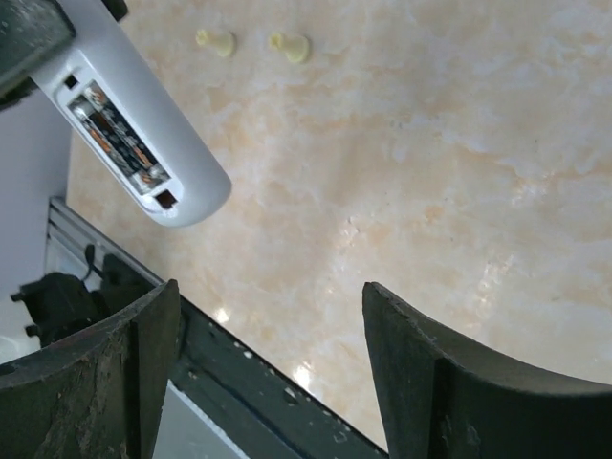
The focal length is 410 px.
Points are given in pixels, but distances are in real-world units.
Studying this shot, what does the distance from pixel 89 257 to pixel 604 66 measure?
655 mm

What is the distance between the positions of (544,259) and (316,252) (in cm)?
18.2

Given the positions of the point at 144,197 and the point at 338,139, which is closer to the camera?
the point at 144,197

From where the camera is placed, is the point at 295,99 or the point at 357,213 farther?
the point at 295,99

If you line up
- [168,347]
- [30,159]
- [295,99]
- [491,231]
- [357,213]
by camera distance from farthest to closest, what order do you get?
[30,159], [295,99], [357,213], [491,231], [168,347]

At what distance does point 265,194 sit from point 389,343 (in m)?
0.312

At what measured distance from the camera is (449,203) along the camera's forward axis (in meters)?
0.311

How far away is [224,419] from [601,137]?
0.446m

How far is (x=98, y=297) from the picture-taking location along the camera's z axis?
0.502m

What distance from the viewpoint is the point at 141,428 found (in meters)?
0.103

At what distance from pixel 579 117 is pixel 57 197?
0.748 m

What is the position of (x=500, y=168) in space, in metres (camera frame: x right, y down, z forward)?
(0.132, -0.041, 0.290)

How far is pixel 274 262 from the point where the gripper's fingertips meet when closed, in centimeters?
26.9

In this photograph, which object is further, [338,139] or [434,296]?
[338,139]

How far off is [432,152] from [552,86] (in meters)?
0.083

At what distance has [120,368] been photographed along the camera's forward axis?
8.9 cm

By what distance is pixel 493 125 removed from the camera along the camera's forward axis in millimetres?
289

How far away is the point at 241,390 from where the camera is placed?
45.9 cm

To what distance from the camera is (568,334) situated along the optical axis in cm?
27.5

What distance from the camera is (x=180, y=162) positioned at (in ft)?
0.522

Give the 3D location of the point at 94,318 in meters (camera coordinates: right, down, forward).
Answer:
(-0.244, 0.103, 0.459)

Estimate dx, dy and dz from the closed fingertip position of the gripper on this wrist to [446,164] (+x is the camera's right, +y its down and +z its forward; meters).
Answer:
(0.116, -0.069, 0.162)

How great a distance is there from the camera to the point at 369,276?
0.355 meters

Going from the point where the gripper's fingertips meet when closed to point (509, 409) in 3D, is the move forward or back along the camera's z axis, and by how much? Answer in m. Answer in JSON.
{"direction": "back", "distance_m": 0.091}

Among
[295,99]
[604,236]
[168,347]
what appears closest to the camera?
[168,347]

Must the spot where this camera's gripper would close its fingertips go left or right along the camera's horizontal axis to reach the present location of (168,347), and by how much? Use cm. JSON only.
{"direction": "left", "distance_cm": 3.1}

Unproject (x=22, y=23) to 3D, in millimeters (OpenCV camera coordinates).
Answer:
(-94, -68, 130)
